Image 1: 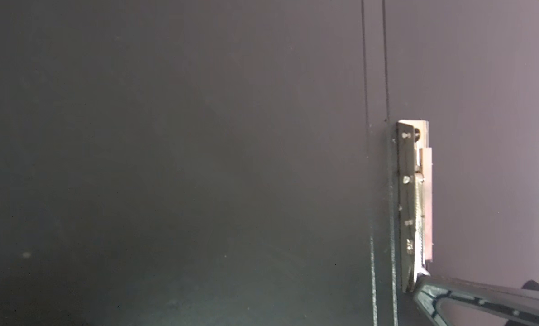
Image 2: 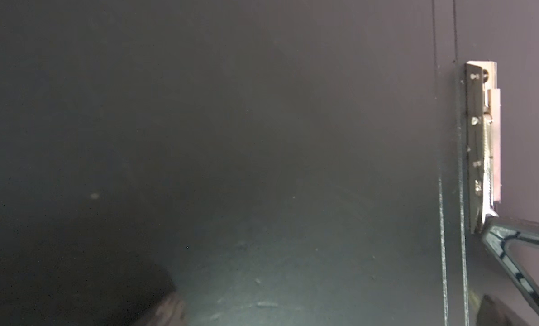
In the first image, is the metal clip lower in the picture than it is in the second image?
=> Yes
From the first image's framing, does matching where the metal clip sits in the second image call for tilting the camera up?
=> No
